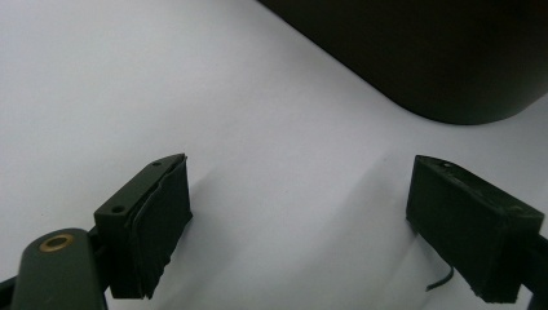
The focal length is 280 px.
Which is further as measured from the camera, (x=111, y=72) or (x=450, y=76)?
(x=111, y=72)

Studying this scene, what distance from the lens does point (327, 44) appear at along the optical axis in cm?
13.2

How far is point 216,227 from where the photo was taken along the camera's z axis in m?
0.10

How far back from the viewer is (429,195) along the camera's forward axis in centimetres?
8.0

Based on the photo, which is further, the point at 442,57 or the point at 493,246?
the point at 442,57

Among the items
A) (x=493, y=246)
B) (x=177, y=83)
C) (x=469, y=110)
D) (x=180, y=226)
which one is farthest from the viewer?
(x=177, y=83)

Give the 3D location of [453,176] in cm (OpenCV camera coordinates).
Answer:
(4.7, 0.6, 7.4)

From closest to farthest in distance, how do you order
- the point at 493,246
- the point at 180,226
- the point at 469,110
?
the point at 493,246 → the point at 180,226 → the point at 469,110

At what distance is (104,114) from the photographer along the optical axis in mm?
122

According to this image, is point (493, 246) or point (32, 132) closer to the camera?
point (493, 246)

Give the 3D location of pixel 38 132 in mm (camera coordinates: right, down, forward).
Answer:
(-101, -10, 119)

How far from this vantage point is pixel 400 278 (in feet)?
0.31

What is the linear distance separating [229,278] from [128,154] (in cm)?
6.4

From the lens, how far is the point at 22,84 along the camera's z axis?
5.09 inches

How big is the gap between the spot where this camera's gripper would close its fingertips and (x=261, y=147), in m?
0.02

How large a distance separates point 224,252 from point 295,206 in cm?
3.0

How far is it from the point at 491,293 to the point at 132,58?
159 mm

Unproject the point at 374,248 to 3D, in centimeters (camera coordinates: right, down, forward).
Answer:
(3.5, 3.3, 9.8)

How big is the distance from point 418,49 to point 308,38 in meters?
0.06

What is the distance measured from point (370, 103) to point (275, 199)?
0.06m

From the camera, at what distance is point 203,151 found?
0.11m

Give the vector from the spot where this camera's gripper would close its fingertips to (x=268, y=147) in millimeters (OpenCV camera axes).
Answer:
(-12, -10, 1)

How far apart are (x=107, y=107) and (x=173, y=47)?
0.04 m

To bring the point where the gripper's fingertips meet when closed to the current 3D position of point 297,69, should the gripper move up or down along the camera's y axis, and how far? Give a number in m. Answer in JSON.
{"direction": "up", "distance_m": 0.048}

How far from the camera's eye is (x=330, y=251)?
9.8 cm

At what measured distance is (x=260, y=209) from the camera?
0.341 feet

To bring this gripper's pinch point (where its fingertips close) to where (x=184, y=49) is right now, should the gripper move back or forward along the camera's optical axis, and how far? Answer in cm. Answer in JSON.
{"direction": "forward", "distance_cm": 2.4}
